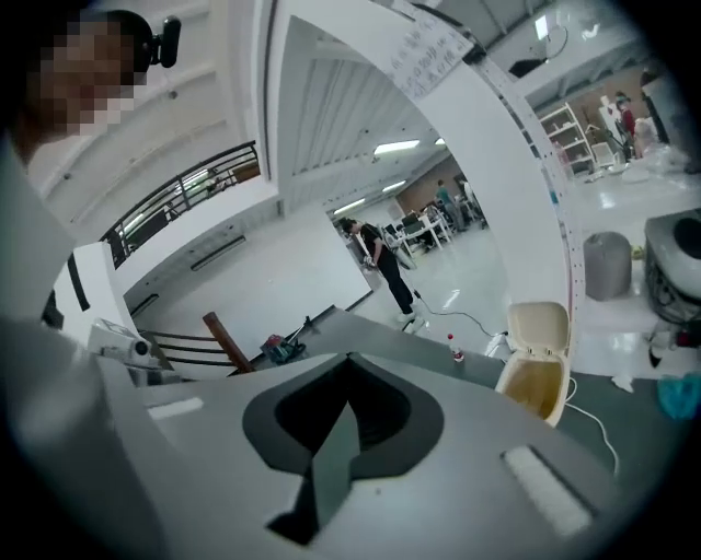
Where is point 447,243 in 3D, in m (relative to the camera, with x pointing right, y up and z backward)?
(3.009, 0.976, -4.547)

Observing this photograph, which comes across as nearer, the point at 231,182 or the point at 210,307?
the point at 231,182

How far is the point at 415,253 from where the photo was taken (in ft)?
17.791

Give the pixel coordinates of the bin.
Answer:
(535, 392)

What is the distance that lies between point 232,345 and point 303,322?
175.6 centimetres

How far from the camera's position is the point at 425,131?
10.080 ft

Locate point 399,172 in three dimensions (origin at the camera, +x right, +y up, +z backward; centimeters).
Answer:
(162.9, 332.6, -469.1)

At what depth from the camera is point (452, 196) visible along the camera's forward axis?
4.177 meters

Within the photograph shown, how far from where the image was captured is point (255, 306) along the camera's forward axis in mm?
3541

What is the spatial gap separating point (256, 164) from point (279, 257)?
6.942 ft

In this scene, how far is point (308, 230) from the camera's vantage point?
4.103 m

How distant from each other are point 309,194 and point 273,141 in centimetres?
223.5

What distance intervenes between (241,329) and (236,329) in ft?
0.435

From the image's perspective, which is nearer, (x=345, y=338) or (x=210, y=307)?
(x=345, y=338)

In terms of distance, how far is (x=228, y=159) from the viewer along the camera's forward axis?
2.567 metres

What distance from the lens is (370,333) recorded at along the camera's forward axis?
79.55 inches

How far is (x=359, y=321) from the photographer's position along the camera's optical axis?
256.1 cm

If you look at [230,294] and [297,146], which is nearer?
[297,146]
